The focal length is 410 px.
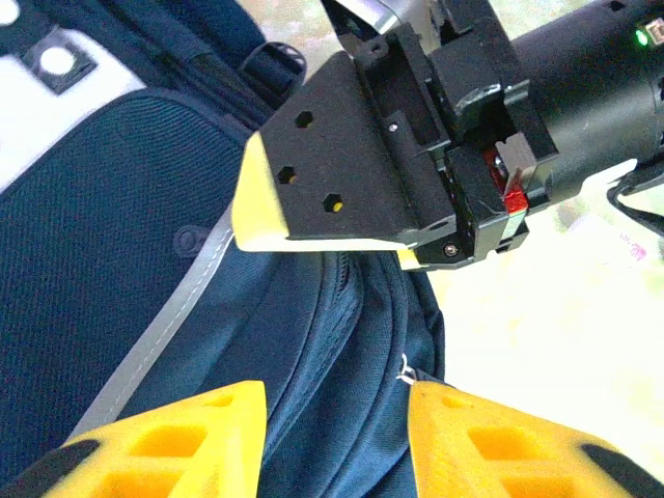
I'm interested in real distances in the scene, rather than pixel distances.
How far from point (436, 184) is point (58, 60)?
20.2cm

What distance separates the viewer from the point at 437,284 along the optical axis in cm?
28.8

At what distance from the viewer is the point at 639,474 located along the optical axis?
56 mm

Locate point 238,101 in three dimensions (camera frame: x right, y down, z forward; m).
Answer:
(-0.050, -0.079, 0.218)

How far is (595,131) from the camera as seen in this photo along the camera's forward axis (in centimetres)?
11.1

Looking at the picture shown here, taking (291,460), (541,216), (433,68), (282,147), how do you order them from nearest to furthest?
(433,68) → (282,147) → (291,460) → (541,216)

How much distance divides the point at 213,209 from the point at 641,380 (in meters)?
0.320

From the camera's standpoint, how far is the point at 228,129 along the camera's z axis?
19.7 centimetres

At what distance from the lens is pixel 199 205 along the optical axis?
0.192 m

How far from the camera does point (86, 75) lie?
0.663 feet

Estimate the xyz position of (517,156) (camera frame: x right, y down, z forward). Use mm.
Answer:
(45, -22, 98)

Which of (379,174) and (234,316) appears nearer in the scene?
(379,174)

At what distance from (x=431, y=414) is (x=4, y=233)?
0.613ft

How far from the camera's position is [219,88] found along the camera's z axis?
0.718 ft

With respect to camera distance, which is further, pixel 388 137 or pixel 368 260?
pixel 368 260

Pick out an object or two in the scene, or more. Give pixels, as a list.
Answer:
- small zipper ring [407,370]

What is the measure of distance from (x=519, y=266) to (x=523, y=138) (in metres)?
0.233

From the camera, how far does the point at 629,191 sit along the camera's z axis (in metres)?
0.131
